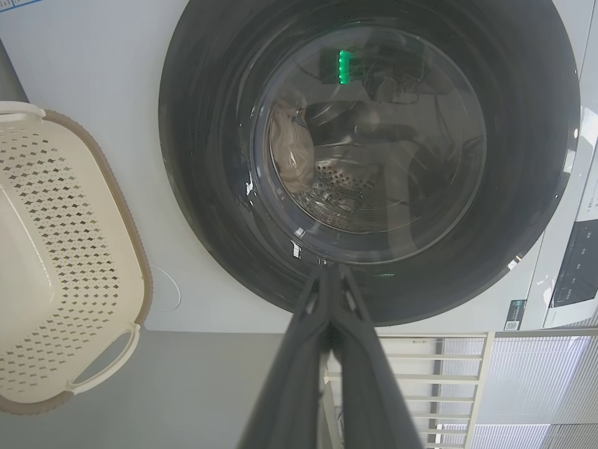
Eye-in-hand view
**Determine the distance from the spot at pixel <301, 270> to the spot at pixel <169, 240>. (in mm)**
They're about 211 mm apart.

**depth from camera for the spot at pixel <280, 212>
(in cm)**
Estimated at 44.1 cm.

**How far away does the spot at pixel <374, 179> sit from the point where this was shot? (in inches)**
About 15.9 in.

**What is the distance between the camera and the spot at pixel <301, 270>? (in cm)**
I'd say 43.2 cm.

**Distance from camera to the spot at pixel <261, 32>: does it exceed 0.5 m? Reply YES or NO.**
NO

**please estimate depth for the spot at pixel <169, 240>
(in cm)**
It's roughly 48.9 cm from the lens.

